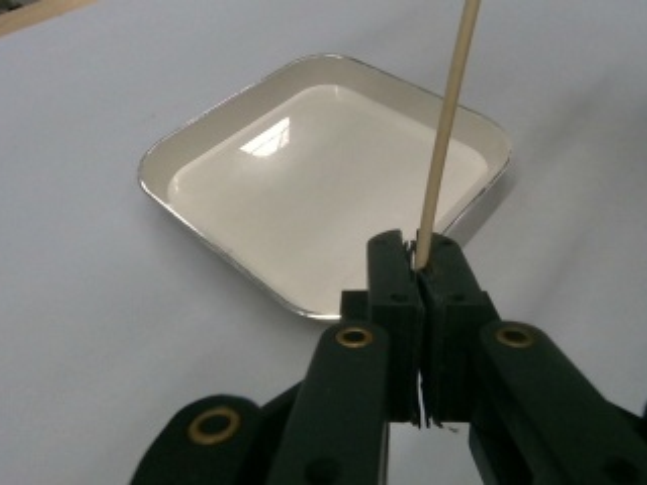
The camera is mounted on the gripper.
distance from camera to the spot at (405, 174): 233 millimetres
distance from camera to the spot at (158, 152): 235 millimetres
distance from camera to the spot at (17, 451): 165 millimetres
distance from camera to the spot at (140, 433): 164 millimetres
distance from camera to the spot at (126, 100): 296 millimetres
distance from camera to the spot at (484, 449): 68 millimetres
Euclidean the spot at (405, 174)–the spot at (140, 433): 167 millimetres
